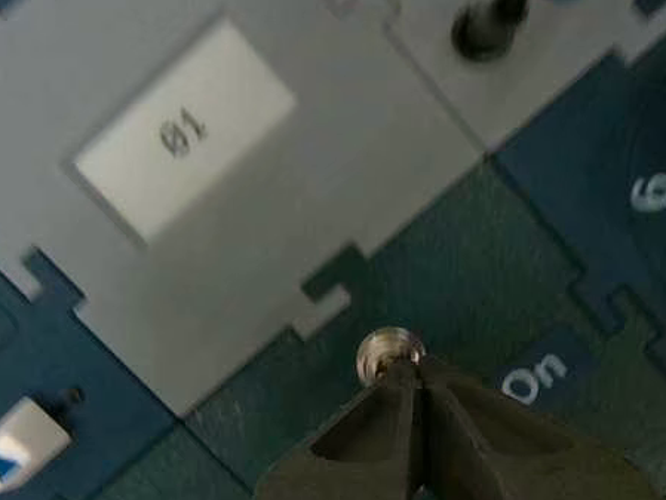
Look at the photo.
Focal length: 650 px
Estimate, in the real 3D scene, the distance from the spot at pixel <309, 472> to the spot at pixel <387, 460>. Report lengths in cm. 1.1 centimetres
Please determine how far apart the spot at pixel <485, 488> and the spot at pixel <506, 417> are. Report lengths in cm. 1.9 centimetres
Can you see whether the spot at pixel <506, 417> or the spot at pixel <555, 484> is farther from the camera? the spot at pixel <506, 417>
